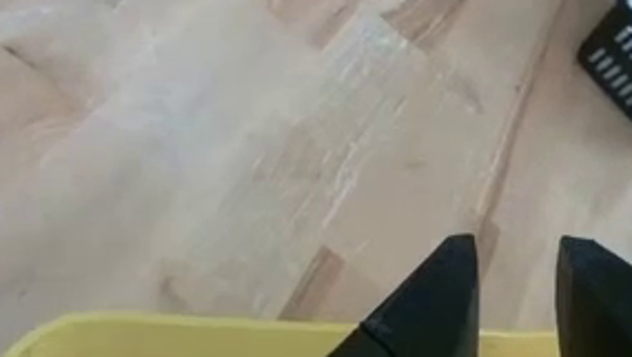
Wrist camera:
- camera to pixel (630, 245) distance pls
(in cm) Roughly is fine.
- Estimated at 36cm.
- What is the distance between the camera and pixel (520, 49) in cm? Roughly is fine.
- The depth is 40cm.
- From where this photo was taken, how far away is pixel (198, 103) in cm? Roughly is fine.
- Roughly 28cm.
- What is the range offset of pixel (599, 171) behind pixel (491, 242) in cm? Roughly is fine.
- Roughly 7cm farther from the camera.
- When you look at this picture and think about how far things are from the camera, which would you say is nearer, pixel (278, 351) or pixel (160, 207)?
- Pixel (278, 351), it seems.
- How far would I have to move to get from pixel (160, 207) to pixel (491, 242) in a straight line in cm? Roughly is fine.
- That's roughly 14cm.
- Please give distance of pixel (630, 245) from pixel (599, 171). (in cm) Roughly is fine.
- ~4cm
